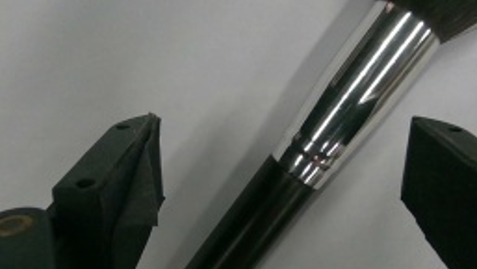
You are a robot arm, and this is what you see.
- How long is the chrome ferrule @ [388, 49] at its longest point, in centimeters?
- 5.1cm
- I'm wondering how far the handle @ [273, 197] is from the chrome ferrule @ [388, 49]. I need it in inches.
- 1.9in
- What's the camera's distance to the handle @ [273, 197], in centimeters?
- 10.9cm
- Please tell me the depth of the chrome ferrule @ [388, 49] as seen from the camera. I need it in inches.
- 4.0in
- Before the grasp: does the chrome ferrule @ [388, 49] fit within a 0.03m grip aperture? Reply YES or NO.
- YES
